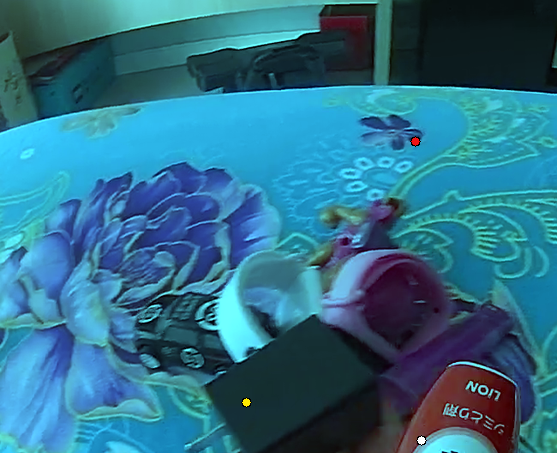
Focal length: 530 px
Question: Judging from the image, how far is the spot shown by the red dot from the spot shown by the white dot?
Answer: roughly 27.1 cm

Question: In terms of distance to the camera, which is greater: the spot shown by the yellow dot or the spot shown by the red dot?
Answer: the spot shown by the red dot

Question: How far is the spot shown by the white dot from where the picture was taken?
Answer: roughly 10.5 cm

